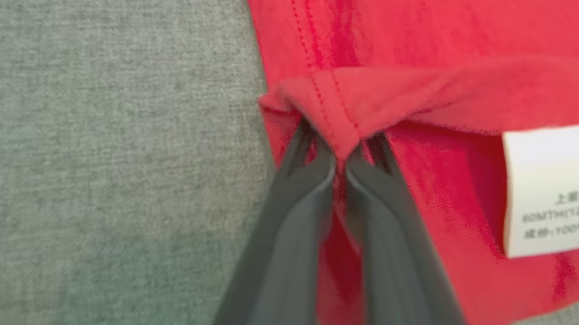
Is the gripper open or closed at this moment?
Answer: Closed, pinching the fabric
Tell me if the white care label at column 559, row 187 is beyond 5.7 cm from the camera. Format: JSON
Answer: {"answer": true}
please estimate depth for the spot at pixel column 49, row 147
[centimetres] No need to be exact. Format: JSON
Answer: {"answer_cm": 11}
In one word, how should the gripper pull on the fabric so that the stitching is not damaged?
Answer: Gently
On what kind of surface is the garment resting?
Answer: A grey, woven-looking surface
